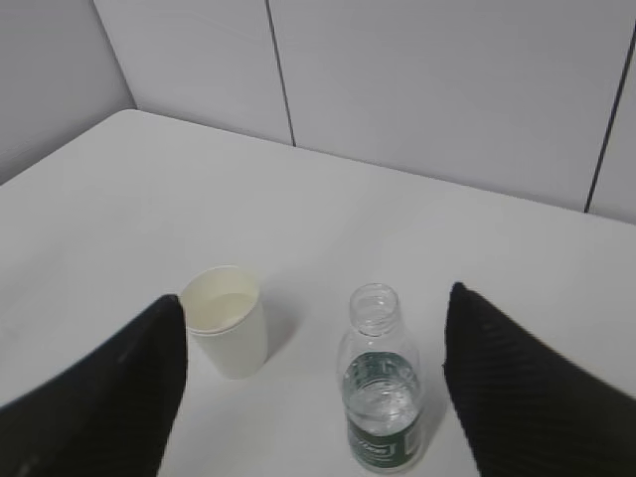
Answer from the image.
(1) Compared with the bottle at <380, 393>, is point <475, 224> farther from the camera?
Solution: Yes
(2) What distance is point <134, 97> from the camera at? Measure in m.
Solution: 0.965 meters
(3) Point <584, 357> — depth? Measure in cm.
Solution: 42.8 centimeters
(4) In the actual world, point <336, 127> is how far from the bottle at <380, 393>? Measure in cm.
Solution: 45.6 centimeters
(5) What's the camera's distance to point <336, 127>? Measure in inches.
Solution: 27.7 inches
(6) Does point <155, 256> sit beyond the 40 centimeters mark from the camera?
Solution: Yes
